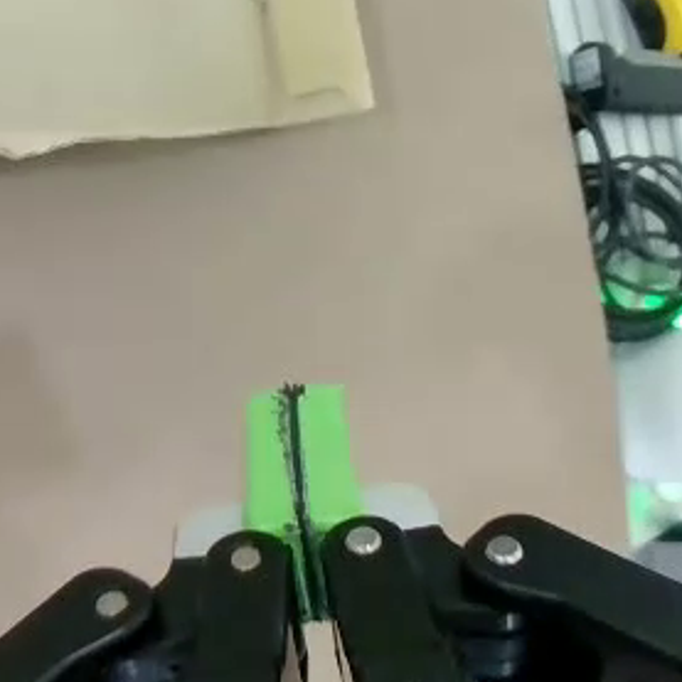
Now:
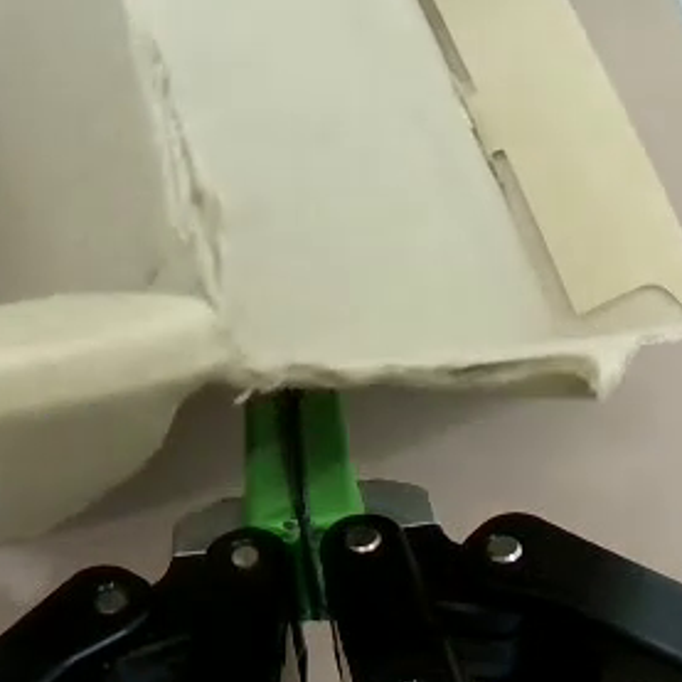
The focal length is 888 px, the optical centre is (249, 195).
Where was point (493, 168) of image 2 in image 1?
out of view
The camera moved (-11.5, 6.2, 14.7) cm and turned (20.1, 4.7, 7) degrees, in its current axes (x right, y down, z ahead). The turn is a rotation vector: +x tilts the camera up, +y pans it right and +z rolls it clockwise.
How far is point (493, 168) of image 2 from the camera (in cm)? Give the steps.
Match in image 1: out of view, so can't triangulate
Depth ≈ 27.3 cm
